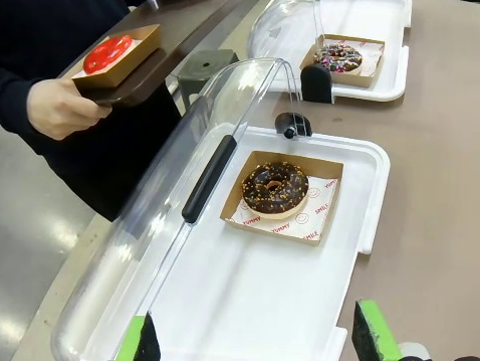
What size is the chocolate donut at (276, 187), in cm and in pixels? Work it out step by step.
True size ≈ 9.0 cm
Edge pixels: (242, 190), (307, 190)
Size in the image = 307 − 242 = 65 px
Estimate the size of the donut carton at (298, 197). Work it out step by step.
True size ≈ 14.9 cm
Edge pixels: (233, 184), (336, 206)
Size in the image = √((336 − 233)² + (206 − 184)²) = 105 px
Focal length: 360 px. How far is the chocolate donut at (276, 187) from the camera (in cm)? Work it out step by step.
Depth = focal length × true size ÷ size in the image = 360 × 9.0 ÷ 65 = 49.8 cm
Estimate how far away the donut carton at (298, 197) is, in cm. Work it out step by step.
Depth = focal length × true size ÷ size in the image = 360 × 14.9 ÷ 105 = 51.1 cm
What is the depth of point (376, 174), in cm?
48.5
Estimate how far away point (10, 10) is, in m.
0.400
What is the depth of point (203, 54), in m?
1.790
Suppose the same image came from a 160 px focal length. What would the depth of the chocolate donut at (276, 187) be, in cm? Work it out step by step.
Depth = focal length × true size ÷ size in the image = 160 × 9.0 ÷ 65 = 22.2 cm
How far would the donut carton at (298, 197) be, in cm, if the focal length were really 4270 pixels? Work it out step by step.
Depth = focal length × true size ÷ size in the image = 4270 × 14.9 ÷ 105 = 605.9 cm
